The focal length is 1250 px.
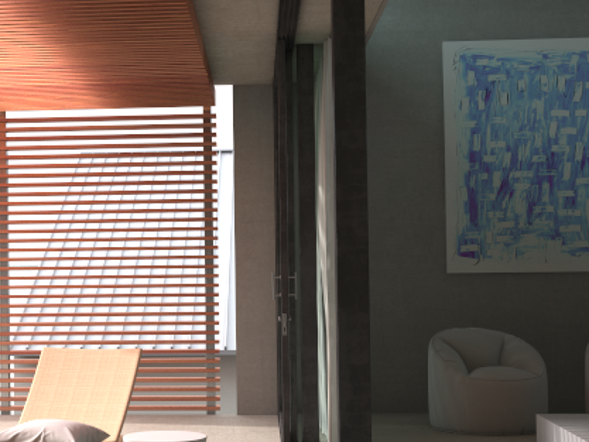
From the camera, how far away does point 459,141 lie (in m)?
11.3

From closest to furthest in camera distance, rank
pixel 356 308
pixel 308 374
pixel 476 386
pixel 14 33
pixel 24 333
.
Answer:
1. pixel 356 308
2. pixel 14 33
3. pixel 308 374
4. pixel 476 386
5. pixel 24 333

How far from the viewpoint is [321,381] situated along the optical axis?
32.5ft

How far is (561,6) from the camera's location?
1139 cm

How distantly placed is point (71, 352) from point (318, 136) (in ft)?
10.2

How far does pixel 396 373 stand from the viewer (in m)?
11.2

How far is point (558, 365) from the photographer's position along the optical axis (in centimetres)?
1128

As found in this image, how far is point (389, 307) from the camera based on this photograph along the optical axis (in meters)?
11.3

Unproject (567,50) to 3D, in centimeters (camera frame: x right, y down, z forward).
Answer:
(237, -150, 1135)

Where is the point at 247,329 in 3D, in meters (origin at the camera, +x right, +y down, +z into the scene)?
(-0.42, 0.98, 11.22)

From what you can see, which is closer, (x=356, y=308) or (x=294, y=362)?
(x=356, y=308)

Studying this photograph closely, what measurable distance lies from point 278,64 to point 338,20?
3.93 m

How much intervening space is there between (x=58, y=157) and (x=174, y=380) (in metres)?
2.29

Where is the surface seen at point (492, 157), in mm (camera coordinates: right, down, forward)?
(1720, -557, 11294)

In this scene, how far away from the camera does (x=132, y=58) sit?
853 centimetres

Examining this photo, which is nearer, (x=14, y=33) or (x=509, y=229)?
(x=14, y=33)

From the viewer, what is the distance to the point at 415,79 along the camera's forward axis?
1133cm

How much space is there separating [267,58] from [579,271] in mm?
3501

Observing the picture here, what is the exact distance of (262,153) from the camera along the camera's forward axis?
11.3m

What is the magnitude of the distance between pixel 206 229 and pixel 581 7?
3823 millimetres

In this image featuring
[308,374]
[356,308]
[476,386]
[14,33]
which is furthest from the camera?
[476,386]

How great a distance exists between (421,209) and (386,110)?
0.93m

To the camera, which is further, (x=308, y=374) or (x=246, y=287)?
(x=246, y=287)
